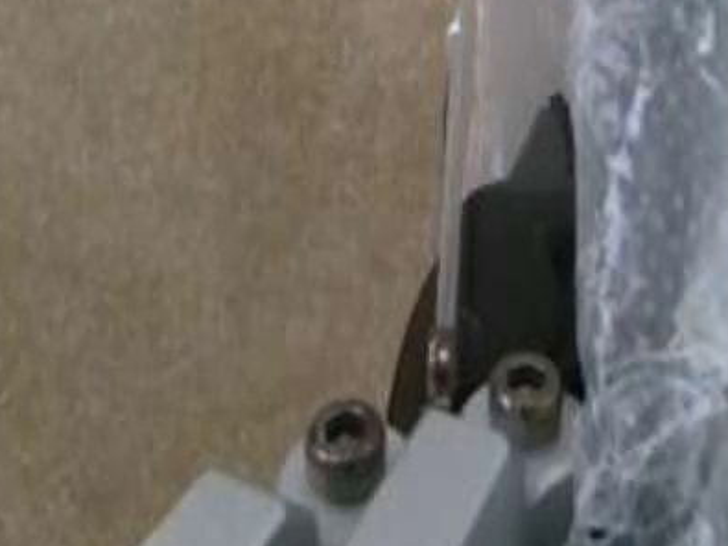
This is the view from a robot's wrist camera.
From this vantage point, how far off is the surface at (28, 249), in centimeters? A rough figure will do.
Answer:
44 cm
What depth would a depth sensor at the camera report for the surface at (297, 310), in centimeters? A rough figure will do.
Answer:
43 cm
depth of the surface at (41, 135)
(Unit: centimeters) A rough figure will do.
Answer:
46 cm
